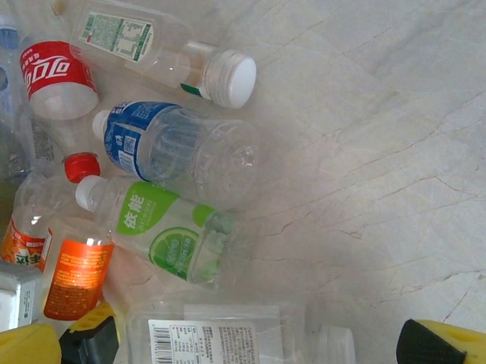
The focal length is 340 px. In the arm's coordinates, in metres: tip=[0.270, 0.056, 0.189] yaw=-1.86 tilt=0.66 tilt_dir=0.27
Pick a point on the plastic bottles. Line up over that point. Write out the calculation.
Plastic bottles: at (176, 150)
Spot straight below the gripper: (319, 276)
Gap right in the picture: about -0.083 m
Gap up in the picture: about 0.090 m
Picture right, in the arm's axes = (cos(yaw), sin(yaw)) = (cos(-1.86), sin(-1.86)) = (-0.285, -0.958)
Picture up, in the arm's axes = (-sin(yaw), cos(yaw)) = (0.958, -0.285)
Move = gap right * picture right + gap up * picture up = -0.083 * (-0.285, -0.958) + 0.090 * (0.958, -0.285) = (0.110, 0.054) m
Target = tip + move = (0.270, 0.056) + (0.110, 0.054) = (0.380, 0.110) m
Distance to move = sqrt(0.110^2 + 0.054^2) = 0.123 m
Lined up before moving (within 0.02 m)? 0.123 >= 0.02, so no
